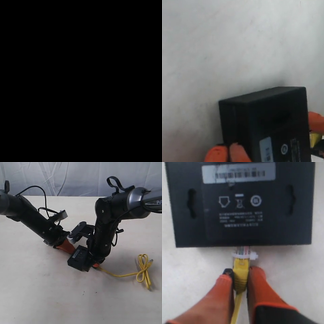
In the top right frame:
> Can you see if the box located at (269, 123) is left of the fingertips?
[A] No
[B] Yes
[A] No
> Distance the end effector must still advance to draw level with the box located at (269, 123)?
8 mm
